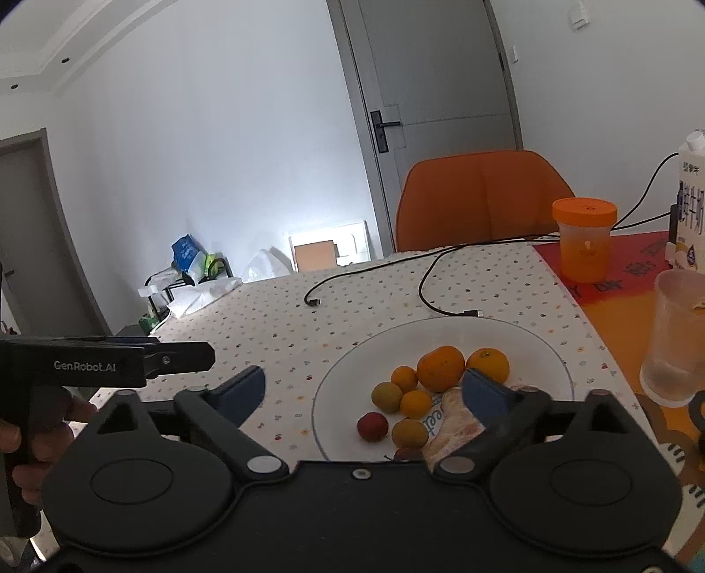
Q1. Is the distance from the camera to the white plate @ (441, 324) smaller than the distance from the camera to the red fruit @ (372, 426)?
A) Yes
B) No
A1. B)

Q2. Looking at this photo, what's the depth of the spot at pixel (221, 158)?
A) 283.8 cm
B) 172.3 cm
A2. B)

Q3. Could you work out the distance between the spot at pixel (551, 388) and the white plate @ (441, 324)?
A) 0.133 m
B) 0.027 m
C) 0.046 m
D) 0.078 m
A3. A)

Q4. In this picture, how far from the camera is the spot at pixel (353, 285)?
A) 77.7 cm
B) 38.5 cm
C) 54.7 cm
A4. C)

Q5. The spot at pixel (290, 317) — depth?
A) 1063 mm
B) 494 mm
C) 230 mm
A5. B)

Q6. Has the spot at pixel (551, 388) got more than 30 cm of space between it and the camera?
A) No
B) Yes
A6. A)

